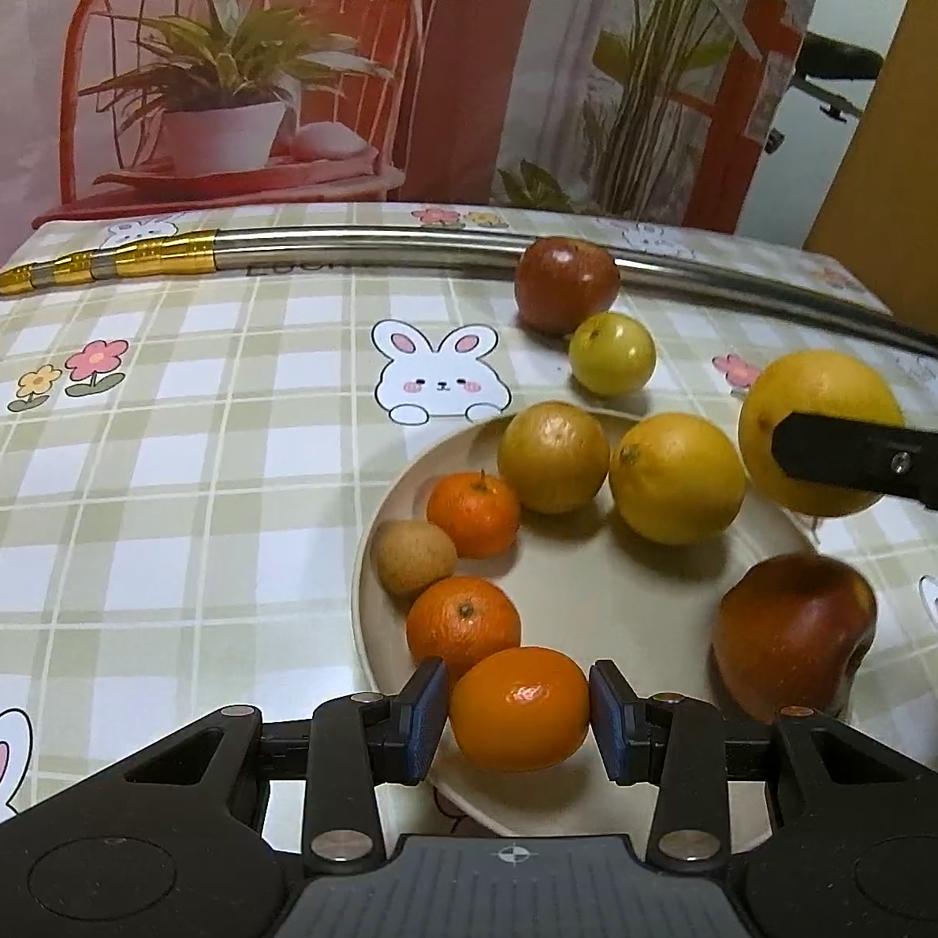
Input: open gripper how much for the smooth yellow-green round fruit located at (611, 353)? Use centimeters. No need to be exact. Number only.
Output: 5
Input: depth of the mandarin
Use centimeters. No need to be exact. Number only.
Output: 13
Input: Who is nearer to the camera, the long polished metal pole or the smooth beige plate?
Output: smooth beige plate
